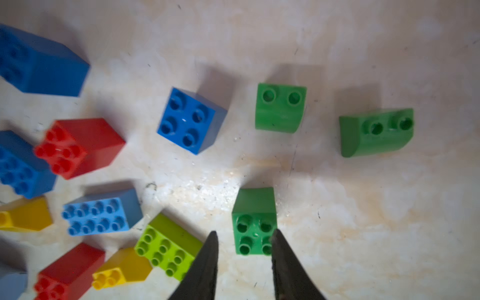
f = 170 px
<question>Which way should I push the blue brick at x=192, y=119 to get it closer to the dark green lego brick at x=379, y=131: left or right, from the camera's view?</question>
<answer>Right</answer>
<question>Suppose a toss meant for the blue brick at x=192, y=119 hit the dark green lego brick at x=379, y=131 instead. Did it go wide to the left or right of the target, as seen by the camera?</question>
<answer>Right</answer>
